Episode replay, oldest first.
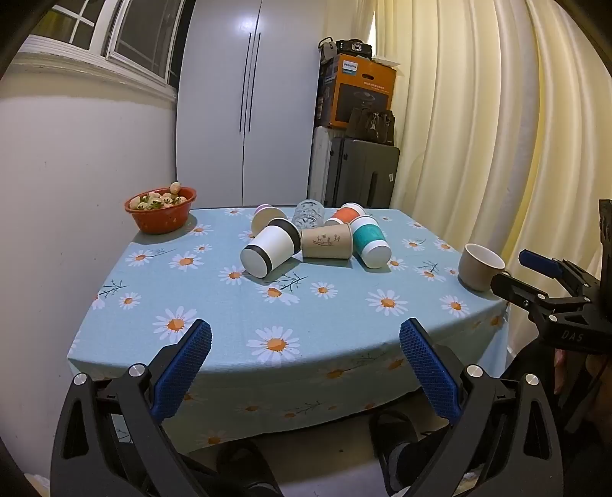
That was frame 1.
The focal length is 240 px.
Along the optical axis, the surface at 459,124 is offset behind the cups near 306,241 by 46.9 cm.
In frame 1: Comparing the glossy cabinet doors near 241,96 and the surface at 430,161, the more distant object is the glossy cabinet doors near 241,96.
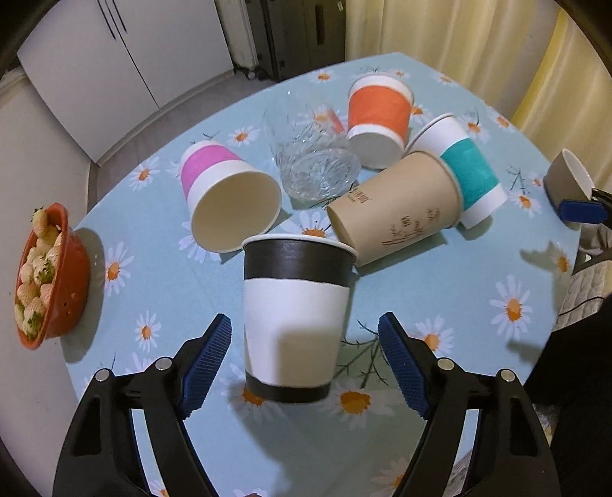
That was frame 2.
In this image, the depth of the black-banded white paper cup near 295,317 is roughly 11.6 cm.
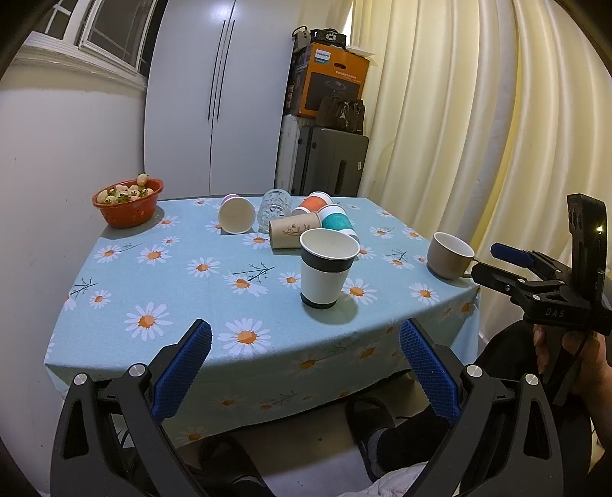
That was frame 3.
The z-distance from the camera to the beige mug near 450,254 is 39.6 cm.
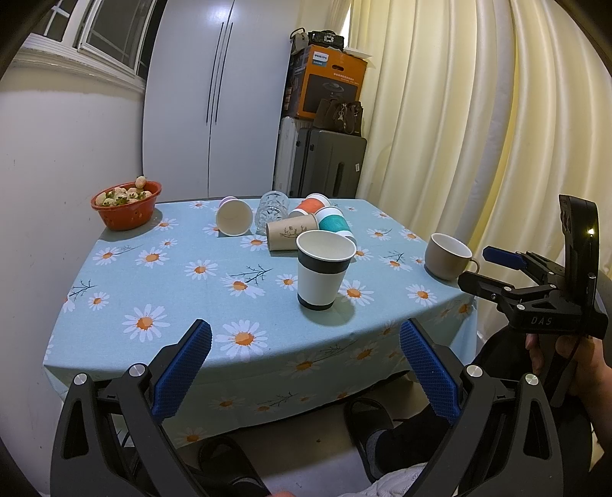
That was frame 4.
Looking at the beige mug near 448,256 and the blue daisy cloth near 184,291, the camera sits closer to the blue daisy cloth.
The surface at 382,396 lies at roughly 61.2 cm from the camera.
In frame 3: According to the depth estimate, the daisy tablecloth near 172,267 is 33.7 cm from the camera.
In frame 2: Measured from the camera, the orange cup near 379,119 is 17.7 cm away.
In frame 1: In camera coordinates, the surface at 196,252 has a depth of 41.9 cm.
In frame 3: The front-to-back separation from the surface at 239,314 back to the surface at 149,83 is 70.7 cm.
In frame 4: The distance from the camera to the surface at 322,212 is 46.4 cm.
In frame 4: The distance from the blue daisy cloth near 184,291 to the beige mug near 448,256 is 46.1 cm.
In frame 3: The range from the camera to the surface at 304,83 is 120.9 cm.
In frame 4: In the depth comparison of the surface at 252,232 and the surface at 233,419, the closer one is the surface at 233,419.
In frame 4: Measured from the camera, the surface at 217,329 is 26.1 cm away.
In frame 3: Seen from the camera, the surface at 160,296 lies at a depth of 28.1 cm.
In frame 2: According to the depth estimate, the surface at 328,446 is 13.8 cm from the camera.
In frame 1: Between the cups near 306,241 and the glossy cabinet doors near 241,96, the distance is 149.3 cm.
